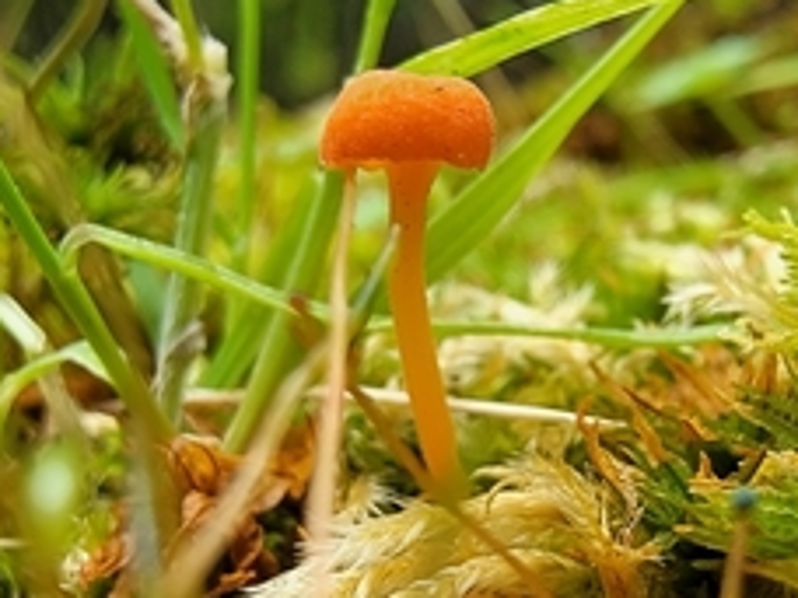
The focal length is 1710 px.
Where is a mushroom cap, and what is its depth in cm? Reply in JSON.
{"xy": [407, 124], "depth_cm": 9.5}
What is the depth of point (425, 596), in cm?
9.5
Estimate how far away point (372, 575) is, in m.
0.097
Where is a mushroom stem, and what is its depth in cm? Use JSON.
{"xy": [421, 326], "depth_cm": 10.3}
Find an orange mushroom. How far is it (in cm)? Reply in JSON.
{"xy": [411, 166], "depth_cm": 9.9}
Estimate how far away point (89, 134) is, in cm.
14.3
